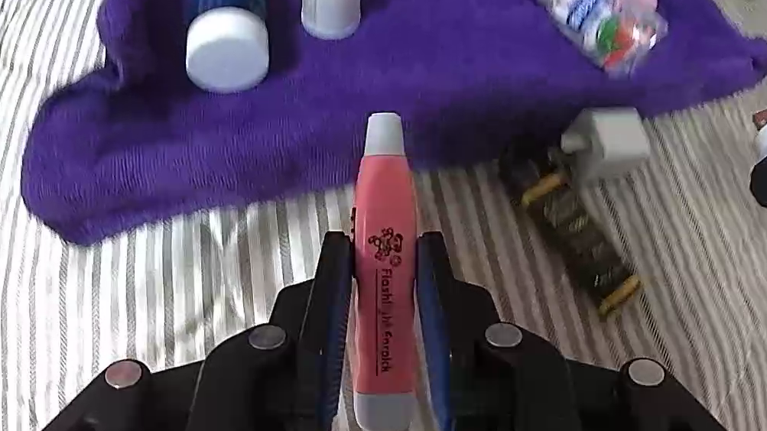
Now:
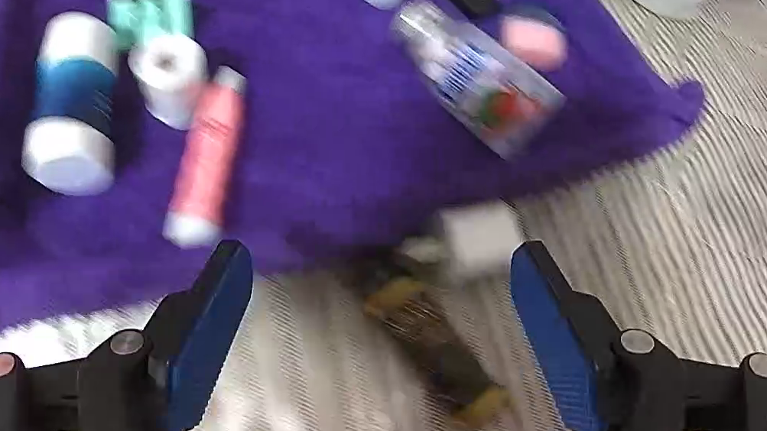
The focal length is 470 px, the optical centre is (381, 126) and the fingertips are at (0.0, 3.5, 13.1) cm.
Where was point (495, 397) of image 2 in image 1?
[632, 287]
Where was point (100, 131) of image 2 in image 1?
[264, 27]
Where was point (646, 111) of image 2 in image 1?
[729, 54]
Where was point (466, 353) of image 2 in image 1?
[605, 243]
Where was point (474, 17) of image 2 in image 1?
out of view
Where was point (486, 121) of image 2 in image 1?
[603, 46]
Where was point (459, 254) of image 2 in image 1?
[600, 146]
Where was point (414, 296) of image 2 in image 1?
[562, 189]
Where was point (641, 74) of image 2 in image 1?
[721, 24]
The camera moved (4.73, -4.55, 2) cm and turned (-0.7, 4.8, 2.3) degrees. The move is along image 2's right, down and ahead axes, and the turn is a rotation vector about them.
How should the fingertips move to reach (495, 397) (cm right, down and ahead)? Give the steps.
Same point in image 1: (632, 287)
Lens distortion: too large to triangulate
Estimated depth ≈ 15.5 cm
Right of the camera ≈ 4.4 cm
Down from the camera ≈ 10.4 cm
From the fingertips = (right, down, depth) - fingertips = (4.4, 10.4, 15.5) - (0.0, 3.5, 13.1) = (4.4, 6.9, 2.4) cm
Would closing now pinch that exact spot? no
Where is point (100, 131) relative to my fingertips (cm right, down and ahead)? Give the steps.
Same point in image 1: (264, 27)
Lens distortion: too large to triangulate
Estimated depth ≈ 16.9 cm
Right of the camera ≈ -11.6 cm
Down from the camera ≈ 0.2 cm
From the fingertips = (right, down, depth) - fingertips = (-11.6, 0.2, 16.9) - (0.0, 3.5, 13.1) = (-11.6, -3.3, 3.8) cm
Would closing now pinch that exact spot? no
